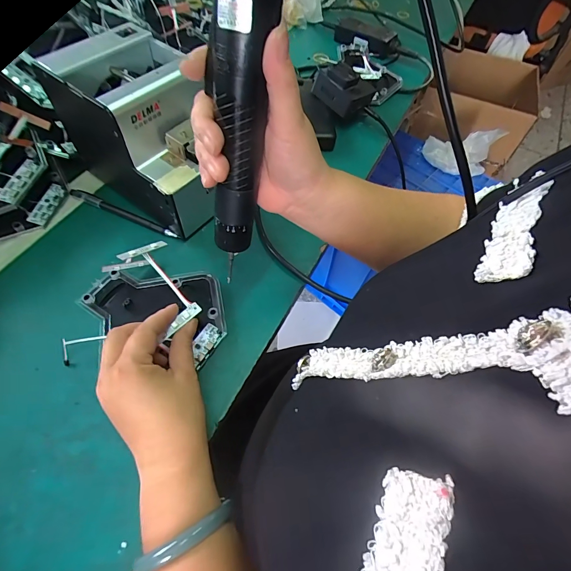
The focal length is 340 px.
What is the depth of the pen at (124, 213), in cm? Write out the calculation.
Opposite edges: (70, 189), (176, 238)
True span across the view: about 14.8 cm
Apparent span = sqrt((176 - 70)^2 + (238 - 189)^2) = 117 px
Depth = focal length * true span / apparent span = 340 * 14.8 / 117 = 43.0 cm
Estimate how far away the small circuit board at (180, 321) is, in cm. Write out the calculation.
Opposite edges: (163, 340), (200, 307)
True span across the view: about 4.6 cm
Apparent span = sqrt((200 - 163)^2 + (340 - 307)^2) = 50 px
Depth = focal length * true span / apparent span = 340 * 4.6 / 50 = 31.3 cm
